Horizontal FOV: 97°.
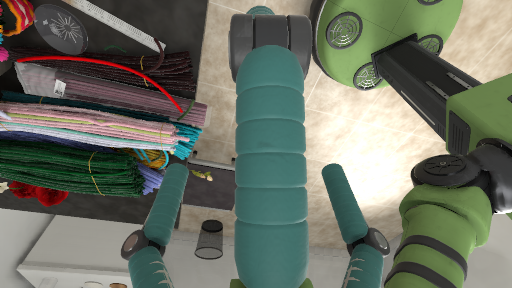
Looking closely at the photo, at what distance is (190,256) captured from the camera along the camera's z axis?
2244 millimetres

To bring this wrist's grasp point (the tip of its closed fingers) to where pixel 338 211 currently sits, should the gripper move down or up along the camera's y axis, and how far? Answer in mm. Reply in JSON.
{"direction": "down", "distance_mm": 42}

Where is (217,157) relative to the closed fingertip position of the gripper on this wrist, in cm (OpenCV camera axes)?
(-28.3, 10.5, 154.0)

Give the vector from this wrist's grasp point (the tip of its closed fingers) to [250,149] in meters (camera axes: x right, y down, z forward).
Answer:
(-0.001, 0.006, -0.091)

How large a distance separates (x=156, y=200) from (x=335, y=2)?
964 mm

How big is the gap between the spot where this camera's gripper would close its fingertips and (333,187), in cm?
5.5

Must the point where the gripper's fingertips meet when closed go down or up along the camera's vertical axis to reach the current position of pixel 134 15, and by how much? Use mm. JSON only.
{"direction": "up", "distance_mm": 216}

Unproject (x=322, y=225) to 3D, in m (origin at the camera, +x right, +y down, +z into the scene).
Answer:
(0.692, 0.848, 2.369)

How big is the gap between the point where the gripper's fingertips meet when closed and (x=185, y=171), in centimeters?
5.1

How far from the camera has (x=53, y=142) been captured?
50.6cm

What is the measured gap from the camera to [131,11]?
38.8 cm

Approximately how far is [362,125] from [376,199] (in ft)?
3.074

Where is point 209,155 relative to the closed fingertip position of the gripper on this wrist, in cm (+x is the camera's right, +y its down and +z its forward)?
(-33.8, 8.9, 152.4)

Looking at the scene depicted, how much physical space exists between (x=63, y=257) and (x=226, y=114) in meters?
1.062

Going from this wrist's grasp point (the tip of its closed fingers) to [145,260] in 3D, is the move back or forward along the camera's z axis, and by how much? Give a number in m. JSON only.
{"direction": "back", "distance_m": 0.032}

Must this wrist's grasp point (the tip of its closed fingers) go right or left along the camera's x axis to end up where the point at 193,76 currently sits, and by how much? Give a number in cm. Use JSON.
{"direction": "left", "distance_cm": 12.6}

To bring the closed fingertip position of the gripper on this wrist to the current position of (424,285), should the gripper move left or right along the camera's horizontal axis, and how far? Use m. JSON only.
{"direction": "right", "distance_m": 0.176}

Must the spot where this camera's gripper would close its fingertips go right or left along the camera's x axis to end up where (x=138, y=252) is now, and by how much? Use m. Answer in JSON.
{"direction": "left", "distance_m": 0.054}

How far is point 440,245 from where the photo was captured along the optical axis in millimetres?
271

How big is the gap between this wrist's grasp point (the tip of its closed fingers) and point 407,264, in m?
0.261
